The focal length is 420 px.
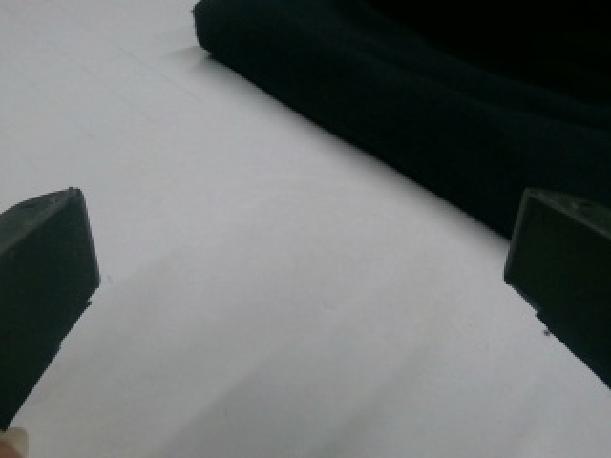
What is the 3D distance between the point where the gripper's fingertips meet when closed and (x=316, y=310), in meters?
0.056

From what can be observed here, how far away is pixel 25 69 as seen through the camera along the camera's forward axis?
23.2 cm

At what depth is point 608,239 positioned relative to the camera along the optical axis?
0.065 meters

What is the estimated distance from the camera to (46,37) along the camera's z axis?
0.259 metres

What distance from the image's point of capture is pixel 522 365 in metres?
0.148

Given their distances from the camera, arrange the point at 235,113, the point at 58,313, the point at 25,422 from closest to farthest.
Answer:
the point at 58,313 < the point at 25,422 < the point at 235,113

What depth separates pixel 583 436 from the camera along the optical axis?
13.5cm

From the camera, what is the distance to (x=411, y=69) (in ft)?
0.771

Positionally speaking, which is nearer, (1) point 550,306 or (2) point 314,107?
(1) point 550,306

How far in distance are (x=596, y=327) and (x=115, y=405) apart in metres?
0.122

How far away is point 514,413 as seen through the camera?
0.447 feet

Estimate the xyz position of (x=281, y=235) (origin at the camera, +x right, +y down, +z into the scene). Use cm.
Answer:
(-1.0, 0.3, 17.2)

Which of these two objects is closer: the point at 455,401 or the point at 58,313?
the point at 58,313

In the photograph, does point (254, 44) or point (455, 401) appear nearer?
point (455, 401)

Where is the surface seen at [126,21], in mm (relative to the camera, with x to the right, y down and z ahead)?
(-127, -147, 285)

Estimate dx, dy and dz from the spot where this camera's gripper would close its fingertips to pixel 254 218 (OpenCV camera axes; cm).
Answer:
(-2.0, 0.0, 6.9)

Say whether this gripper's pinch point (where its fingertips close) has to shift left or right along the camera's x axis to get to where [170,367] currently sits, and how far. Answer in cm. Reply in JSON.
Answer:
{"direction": "left", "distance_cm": 4.1}

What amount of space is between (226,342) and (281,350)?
1.9cm

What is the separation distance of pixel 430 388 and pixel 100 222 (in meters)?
0.139

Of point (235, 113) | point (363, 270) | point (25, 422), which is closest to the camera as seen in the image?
point (25, 422)

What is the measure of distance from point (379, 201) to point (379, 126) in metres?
0.041

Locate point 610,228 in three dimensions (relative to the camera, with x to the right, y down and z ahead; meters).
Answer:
(0.048, 0.000, 0.068)

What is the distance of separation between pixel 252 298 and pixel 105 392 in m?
0.056

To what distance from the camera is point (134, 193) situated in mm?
178

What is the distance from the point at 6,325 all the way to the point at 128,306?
0.086 meters

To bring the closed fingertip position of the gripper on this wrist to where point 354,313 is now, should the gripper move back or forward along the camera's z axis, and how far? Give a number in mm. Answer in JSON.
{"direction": "forward", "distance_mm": 45}

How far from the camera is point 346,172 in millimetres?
205
